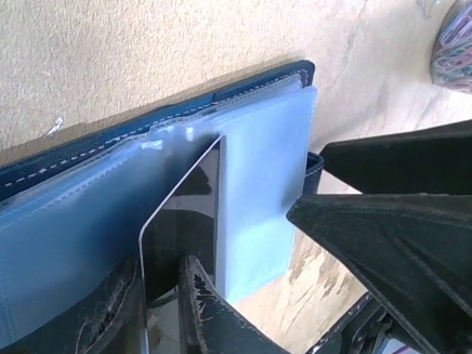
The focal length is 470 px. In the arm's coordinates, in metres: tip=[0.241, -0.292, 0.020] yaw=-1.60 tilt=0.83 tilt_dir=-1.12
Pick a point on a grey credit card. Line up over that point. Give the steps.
Grey credit card: pixel (179, 230)
Where the gripper would land: (160, 267)
Offset right in the image ≈ 0.004 m
Offset up in the image ≈ 0.014 m
Image right, in the arm's axes = (cos(yaw), sin(yaw)) = (cos(-1.60), sin(-1.60)) = (-0.029, -1.000)
Image up, in the arm's axes = (-sin(yaw), cos(yaw)) = (1.000, -0.029)
Move = offset right × image right + offset up × image up = 0.004 × (-0.029, -1.000) + 0.014 × (1.000, -0.029) = (0.014, -0.004) m
Goal = tip + move = (0.241, -0.292) + (0.014, -0.004) = (0.255, -0.296) m
Distance to move = √(0.014² + (-0.004)²) = 0.015 m
Lined up to begin with (within 0.02 m)? 0.015 < 0.02, so yes
